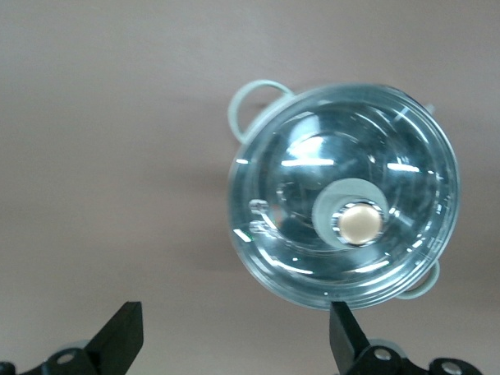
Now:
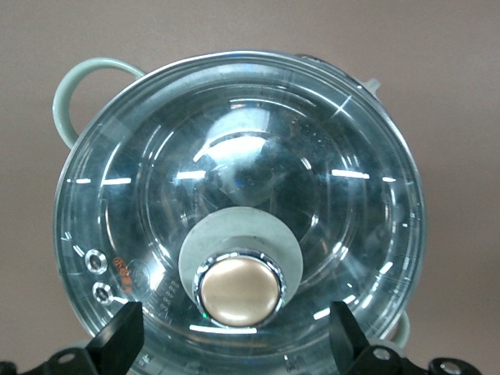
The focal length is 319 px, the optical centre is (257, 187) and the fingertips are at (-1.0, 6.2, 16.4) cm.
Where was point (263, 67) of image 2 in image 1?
[368, 94]
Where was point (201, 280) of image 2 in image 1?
[339, 216]
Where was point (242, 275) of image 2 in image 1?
[362, 215]
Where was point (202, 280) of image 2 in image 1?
[340, 216]
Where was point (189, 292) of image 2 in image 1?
[323, 227]
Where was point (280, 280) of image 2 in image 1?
[384, 218]
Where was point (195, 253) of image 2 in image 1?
[327, 204]
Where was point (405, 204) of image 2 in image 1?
[446, 188]
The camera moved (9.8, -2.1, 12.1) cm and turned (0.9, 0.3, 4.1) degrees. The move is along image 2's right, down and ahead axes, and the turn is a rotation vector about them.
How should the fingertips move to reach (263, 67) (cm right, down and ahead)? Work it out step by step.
Match in image 1: (368, 94)
Lens distortion: small
With the camera's turn undone = (368, 94) rotated by (-0.9, -0.3, -4.1) degrees = (359, 92)
Shift in x = 359 - 263 = 96 px
Pixels from centre = 359 - 257 = 102 px
Depth = (focal length * move right - pixels from centre * move ahead) / shift = (319 * 9.8 - 102 * 12.1) / 96 = (3126.2 - 1234.2) / 96 = 1892 / 96 = 19.7 cm
Right of the camera = (x - centre x) * depth / focal length = (263 - 257) * 19.7 / 319 = 0.4 cm
Down from the camera = (y - centre y) * depth / focal length = (67 - 187) * 19.7 / 319 = -7.4 cm
Offset = (right, down, depth) - fingertips = (0.4, -7.4, 19.7) - (-1.0, 6.2, 16.4) = (1.4, -13.6, 3.3) cm
Between the fingers? no
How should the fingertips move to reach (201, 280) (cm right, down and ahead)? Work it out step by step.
Match in image 1: (339, 216)
Lens distortion: small
With the camera's turn undone = (339, 216) rotated by (-0.9, -0.3, -4.1) degrees = (339, 215)
Shift in x = 339 - 201 = 138 px
Pixels from centre = 339 - 257 = 82 px
Depth = (focal length * move right - pixels from centre * move ahead) / shift = (319 * 9.8 - 82 * 12.1) / 138 = (3126.2 - 992.2) / 138 = 2134 / 138 = 15.5 cm
Right of the camera = (x - centre x) * depth / focal length = (201 - 257) * 15.5 / 319 = -2.7 cm
Down from the camera = (y - centre y) * depth / focal length = (280 - 187) * 15.5 / 319 = 4.5 cm
Offset = (right, down, depth) - fingertips = (-2.7, 4.5, 15.5) - (-1.0, 6.2, 16.4) = (-1.7, -1.7, -0.9) cm
Between the fingers? no
